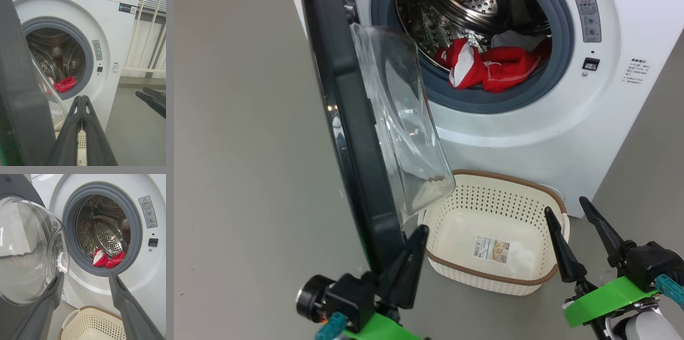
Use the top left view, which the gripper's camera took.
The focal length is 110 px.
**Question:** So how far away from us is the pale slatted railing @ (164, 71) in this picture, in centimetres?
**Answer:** 159.9 cm.

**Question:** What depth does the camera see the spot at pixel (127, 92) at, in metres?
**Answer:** 1.378 m.

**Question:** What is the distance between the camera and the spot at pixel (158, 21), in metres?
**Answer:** 1.408 m.

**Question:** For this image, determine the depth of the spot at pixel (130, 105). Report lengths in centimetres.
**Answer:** 111.9 cm.

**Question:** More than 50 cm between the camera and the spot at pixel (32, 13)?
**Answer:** Nope.

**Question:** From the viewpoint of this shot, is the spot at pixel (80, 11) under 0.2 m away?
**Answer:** Nope.

